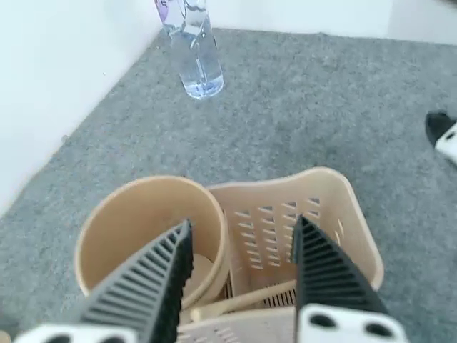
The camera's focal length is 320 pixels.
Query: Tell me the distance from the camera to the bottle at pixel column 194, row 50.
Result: 16.9 in
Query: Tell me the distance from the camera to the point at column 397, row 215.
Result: 12.9 in
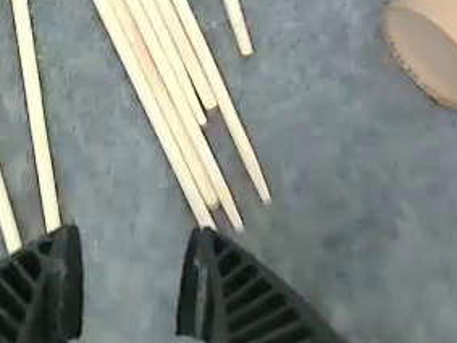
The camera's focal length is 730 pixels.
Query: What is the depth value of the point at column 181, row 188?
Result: 11.4 in
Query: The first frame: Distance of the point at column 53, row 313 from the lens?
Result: 13.1 in
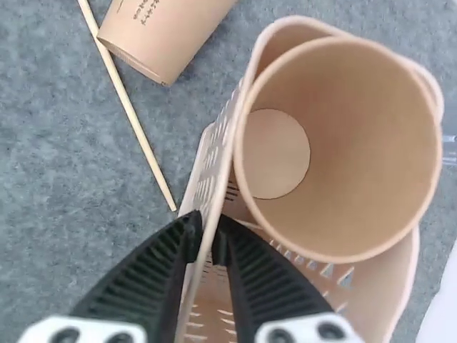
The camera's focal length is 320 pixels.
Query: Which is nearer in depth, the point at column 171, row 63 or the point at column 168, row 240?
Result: The point at column 168, row 240
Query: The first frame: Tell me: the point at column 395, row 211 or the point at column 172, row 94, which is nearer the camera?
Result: The point at column 395, row 211
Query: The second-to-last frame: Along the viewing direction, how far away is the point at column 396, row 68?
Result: 12.9 in
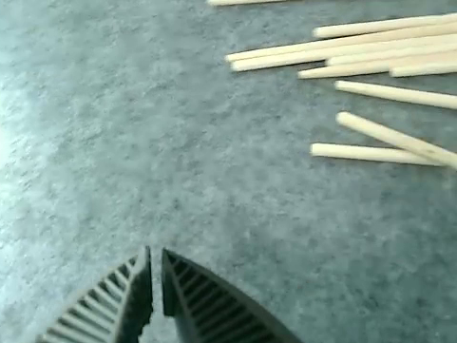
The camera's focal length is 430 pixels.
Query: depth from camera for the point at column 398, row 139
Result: 7.2 in
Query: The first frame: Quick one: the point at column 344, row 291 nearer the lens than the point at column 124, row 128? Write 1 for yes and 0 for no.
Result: 1
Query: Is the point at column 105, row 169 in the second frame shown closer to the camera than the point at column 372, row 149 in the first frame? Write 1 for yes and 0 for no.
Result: 1
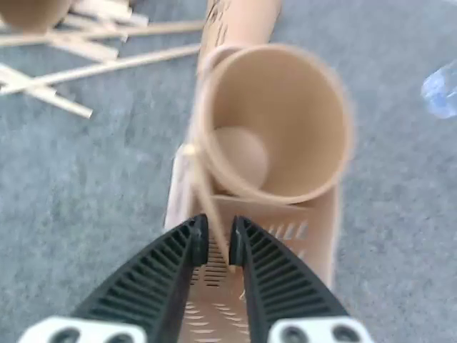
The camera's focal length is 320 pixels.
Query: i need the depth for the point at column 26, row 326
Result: 9.4 in
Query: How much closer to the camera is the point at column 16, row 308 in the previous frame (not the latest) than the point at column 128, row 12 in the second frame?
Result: 3.4 in
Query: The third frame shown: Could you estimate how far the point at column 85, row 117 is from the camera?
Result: 8.7 in
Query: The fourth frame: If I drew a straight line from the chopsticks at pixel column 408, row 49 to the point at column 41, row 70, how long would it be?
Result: 8.0 in
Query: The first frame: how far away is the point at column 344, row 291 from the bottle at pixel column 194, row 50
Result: 15.8 in
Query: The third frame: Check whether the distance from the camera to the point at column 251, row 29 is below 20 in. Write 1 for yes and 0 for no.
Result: 1
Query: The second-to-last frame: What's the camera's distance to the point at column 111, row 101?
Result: 9.2 in
